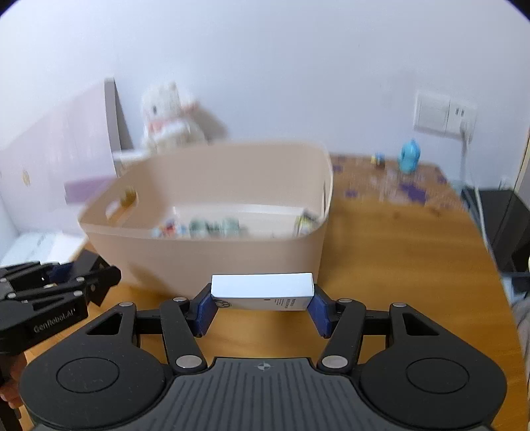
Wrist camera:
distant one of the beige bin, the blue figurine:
The blue figurine
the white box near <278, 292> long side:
50 mm
